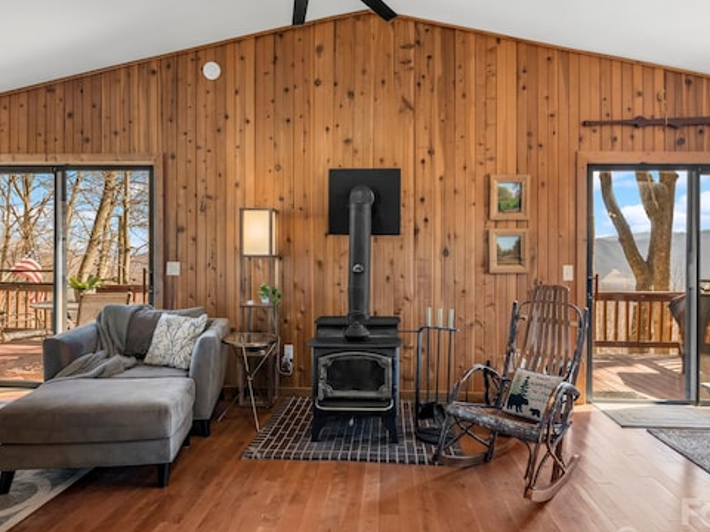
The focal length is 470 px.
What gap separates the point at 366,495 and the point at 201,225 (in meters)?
2.80

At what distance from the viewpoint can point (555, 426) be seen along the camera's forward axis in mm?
2675

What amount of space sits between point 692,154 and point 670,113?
1.34 ft

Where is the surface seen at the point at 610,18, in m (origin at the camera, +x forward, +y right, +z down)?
(3.46, 1.90, -1.84)

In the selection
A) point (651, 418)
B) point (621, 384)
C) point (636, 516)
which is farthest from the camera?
point (621, 384)

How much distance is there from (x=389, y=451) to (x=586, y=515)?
116 cm

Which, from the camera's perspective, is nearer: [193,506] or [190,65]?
[193,506]

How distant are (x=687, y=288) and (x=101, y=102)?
5540 mm

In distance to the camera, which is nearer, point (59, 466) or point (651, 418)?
point (59, 466)

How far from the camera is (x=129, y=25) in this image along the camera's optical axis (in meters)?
3.67

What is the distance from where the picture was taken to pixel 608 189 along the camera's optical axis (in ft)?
13.6

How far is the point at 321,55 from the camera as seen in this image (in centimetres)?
418

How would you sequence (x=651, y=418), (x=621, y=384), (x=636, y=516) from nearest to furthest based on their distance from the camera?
(x=636, y=516) → (x=651, y=418) → (x=621, y=384)

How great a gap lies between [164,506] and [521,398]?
204 centimetres

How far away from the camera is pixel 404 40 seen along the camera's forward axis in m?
4.14

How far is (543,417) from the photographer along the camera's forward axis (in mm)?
2426

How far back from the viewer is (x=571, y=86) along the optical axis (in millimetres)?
4086

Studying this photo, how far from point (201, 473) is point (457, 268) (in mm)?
2588

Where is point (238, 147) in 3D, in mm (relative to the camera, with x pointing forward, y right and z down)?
(4226, -1045, -1074)

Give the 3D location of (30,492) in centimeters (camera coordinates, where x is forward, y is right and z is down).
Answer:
(248, -172, 120)

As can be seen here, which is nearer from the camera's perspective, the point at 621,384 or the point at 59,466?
the point at 59,466

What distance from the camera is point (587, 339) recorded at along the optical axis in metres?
4.19

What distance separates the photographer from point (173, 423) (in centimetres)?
256
